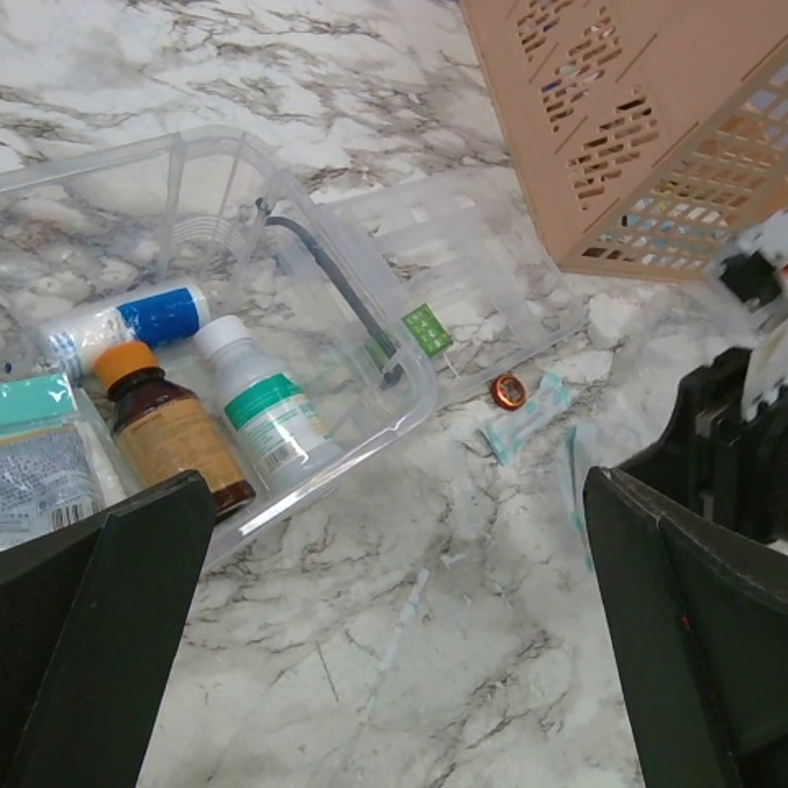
1. distance gripper fingertips→the white bottle located at [274, 419]? Measure in cm.
19.2 cm
2. distance gripper fingertips→the brown bottle located at [164, 430]? Measure in cm.
19.1 cm
